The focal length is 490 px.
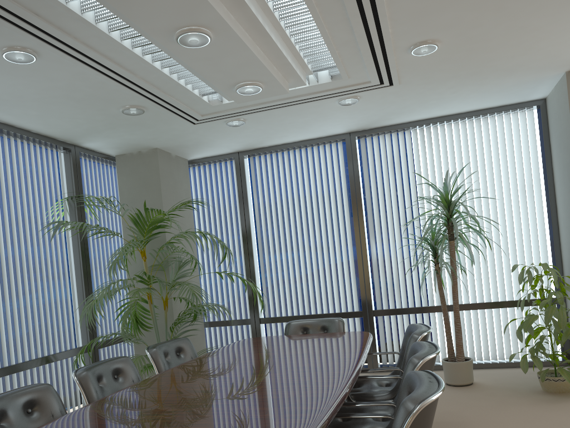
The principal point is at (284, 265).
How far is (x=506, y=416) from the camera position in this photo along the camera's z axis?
4.13 meters

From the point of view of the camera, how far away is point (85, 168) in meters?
5.93

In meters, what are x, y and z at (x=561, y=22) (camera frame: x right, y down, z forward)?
(2.06, -1.82, 3.66)

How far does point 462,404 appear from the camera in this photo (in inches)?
180

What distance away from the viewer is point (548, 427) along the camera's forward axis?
378 centimetres

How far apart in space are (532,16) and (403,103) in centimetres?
180

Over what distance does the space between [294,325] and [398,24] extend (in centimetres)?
297

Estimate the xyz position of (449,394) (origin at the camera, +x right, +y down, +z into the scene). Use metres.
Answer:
(1.65, 1.28, 4.92)

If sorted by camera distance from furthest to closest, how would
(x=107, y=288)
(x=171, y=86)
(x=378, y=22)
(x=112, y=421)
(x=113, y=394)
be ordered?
(x=107, y=288)
(x=171, y=86)
(x=378, y=22)
(x=113, y=394)
(x=112, y=421)

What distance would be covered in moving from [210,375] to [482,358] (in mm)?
3954

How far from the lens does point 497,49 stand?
405cm

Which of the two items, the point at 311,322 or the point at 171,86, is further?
the point at 311,322

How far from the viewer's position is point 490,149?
5823 millimetres

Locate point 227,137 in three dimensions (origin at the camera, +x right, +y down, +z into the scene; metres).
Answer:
(-0.69, -1.54, 5.87)

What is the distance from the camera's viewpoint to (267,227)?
6698 mm

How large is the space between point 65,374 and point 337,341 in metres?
3.01

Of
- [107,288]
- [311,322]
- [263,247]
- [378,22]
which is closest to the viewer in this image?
[378,22]

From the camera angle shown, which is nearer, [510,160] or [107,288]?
[107,288]

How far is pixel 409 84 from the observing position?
467 cm

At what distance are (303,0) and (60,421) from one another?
282 centimetres

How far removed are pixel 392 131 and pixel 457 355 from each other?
2.83 meters

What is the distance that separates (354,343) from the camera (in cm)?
404

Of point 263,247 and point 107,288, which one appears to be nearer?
point 107,288
